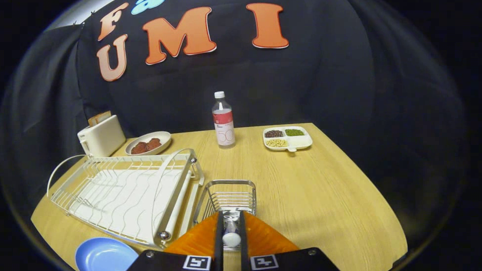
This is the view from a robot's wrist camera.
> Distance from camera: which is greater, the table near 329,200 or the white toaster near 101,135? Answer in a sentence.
The more distant is the white toaster.
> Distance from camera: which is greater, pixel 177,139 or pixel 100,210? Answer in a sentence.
The more distant is pixel 177,139.
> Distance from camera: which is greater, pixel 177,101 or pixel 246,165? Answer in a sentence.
The more distant is pixel 177,101.
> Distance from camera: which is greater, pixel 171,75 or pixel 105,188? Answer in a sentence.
The more distant is pixel 171,75.
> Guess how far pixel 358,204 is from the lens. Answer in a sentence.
The camera is 8.7 inches from pixel 358,204.
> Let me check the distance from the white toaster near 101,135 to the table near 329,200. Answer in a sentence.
That's roughly 29.4 inches.
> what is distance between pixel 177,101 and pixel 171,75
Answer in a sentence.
My estimate is 5.6 inches.
